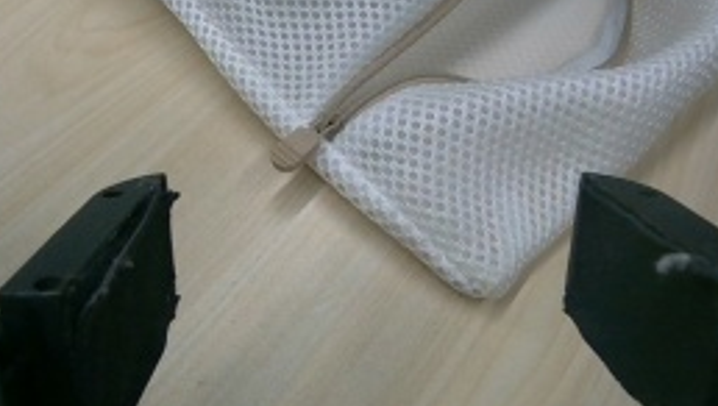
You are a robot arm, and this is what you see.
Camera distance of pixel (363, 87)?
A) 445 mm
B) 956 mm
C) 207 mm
C
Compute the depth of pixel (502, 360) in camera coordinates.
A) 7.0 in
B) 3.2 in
A
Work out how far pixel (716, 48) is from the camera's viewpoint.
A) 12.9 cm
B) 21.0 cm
B
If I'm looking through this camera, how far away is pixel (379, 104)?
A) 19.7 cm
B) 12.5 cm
A
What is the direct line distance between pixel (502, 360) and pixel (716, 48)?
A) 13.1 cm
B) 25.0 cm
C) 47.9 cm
A
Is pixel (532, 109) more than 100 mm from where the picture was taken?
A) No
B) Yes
B
